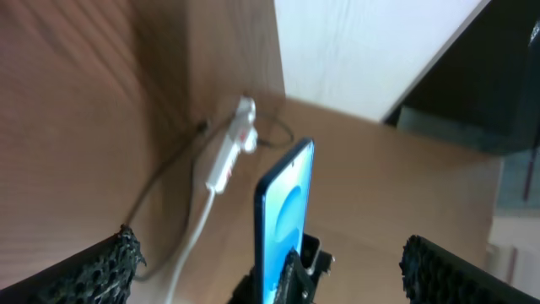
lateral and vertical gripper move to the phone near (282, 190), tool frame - 0.7 cm to the right; 3.0 cm down
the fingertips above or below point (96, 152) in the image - below
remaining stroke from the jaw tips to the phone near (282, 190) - 8.1 cm
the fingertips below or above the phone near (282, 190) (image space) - below
